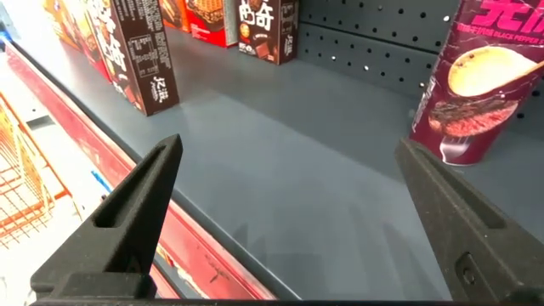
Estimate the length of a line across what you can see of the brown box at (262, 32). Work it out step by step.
Real size ≈ 9.7 cm
Edge pixels: (238, 32), (297, 32)
Size in the image = 297 − 238 = 59 px
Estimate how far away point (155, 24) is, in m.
0.289
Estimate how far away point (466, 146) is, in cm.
27.1
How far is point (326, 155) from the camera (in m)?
0.291
